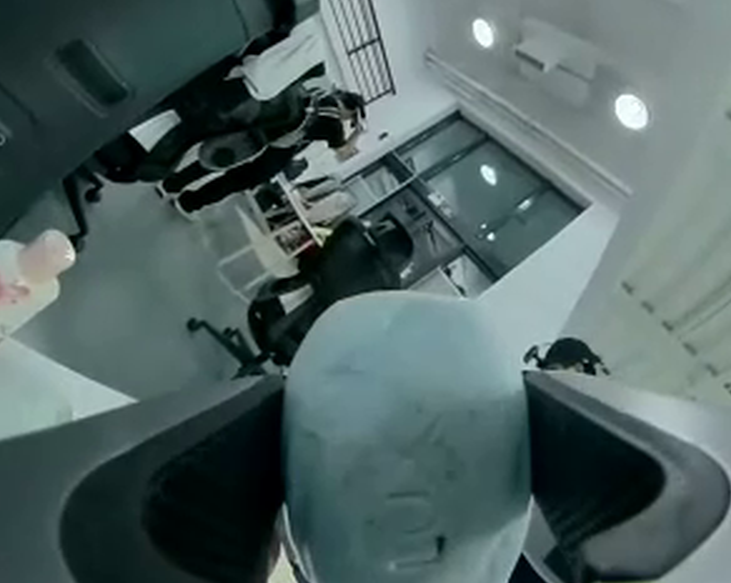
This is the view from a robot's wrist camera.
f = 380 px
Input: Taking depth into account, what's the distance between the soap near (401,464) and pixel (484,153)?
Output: 6.72 m
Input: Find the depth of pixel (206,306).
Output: 2.27 m
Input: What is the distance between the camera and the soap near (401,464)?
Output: 0.10 m
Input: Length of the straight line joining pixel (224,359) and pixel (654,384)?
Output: 3.85 m
